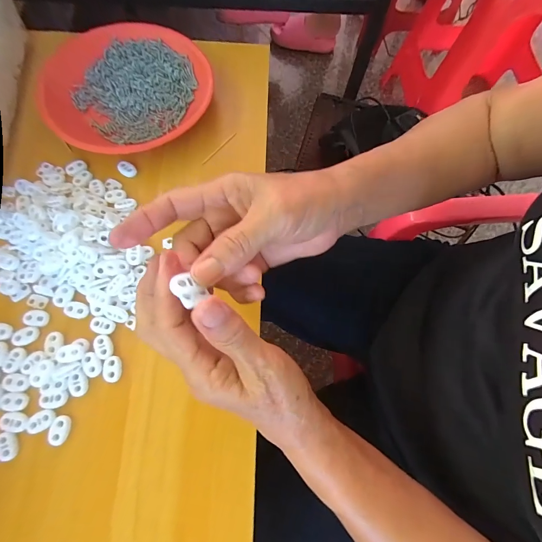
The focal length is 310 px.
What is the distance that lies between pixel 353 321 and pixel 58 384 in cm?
33.5

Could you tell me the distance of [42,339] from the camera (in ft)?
0.935

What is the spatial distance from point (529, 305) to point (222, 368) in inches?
7.77

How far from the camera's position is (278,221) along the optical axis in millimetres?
190

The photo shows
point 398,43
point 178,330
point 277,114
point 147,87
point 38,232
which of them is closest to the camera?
point 178,330

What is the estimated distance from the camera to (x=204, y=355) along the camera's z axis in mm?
190

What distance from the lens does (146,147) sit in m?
0.335

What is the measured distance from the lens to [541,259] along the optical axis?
19.3 cm

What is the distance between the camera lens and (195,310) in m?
0.165

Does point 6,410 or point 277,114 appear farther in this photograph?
point 277,114

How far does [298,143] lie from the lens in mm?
1025

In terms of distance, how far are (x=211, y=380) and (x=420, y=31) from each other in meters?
1.264

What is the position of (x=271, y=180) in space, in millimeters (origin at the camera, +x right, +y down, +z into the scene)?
(0, -59, 202)

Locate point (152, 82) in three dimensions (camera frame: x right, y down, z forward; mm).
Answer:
(-147, -234, 384)

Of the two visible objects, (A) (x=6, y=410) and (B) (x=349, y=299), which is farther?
(B) (x=349, y=299)

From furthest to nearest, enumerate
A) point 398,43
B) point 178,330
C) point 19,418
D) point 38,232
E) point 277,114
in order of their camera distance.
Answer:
1. point 398,43
2. point 277,114
3. point 38,232
4. point 19,418
5. point 178,330

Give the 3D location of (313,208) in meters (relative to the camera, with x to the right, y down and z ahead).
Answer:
(0.027, -0.040, 0.196)

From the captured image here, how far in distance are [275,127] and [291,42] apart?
417mm

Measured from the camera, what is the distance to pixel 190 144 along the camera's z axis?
40.1 centimetres

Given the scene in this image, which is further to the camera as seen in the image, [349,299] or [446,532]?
[349,299]

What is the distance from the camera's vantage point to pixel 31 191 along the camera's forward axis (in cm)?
32.9

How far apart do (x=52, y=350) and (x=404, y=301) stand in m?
0.386

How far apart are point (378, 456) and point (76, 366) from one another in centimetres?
26.8
